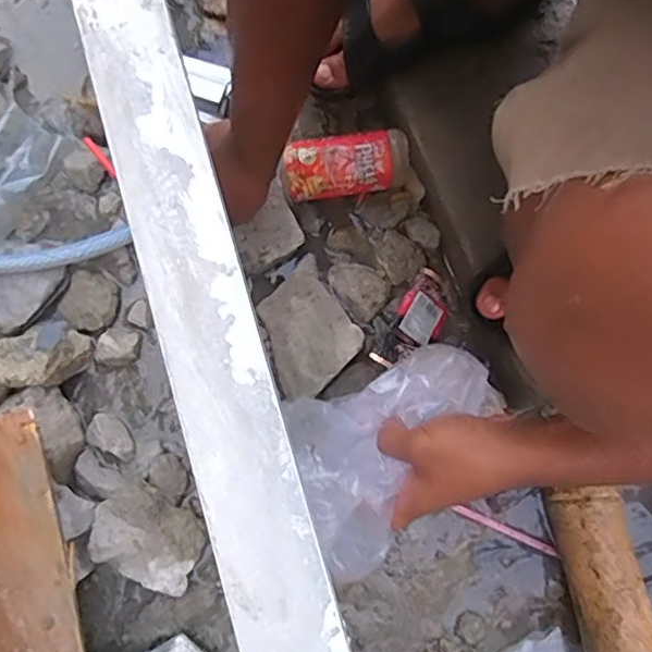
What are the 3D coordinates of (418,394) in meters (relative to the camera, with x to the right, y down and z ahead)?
(0.066, 0.049, 0.435)

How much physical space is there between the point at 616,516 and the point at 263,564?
38.2 cm

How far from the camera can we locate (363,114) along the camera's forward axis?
24.50 inches

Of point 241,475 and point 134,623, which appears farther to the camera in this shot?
point 134,623

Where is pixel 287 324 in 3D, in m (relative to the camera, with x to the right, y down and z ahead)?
(-0.036, -0.001, 0.565)

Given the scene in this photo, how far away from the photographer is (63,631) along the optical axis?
1.467 ft

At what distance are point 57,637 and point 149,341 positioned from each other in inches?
10.06

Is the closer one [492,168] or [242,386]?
[242,386]

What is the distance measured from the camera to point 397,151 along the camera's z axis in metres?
0.574

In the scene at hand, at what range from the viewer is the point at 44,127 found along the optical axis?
24.32 inches

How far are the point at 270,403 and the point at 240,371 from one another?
0.88 inches

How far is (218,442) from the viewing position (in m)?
0.301

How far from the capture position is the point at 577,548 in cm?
54.3

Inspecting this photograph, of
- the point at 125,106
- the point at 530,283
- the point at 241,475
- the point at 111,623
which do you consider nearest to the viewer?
the point at 530,283

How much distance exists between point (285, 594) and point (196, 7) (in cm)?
60.7

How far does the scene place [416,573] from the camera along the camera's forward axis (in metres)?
0.566

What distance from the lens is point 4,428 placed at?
46.7cm

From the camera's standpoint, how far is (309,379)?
0.556 meters

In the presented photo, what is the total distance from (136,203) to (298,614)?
0.224m

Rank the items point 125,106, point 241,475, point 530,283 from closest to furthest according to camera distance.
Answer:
point 530,283 → point 241,475 → point 125,106

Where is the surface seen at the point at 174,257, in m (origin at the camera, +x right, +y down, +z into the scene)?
(-0.079, -0.036, 0.317)

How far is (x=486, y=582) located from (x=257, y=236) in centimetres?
39.5

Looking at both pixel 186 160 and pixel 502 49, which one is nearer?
pixel 186 160
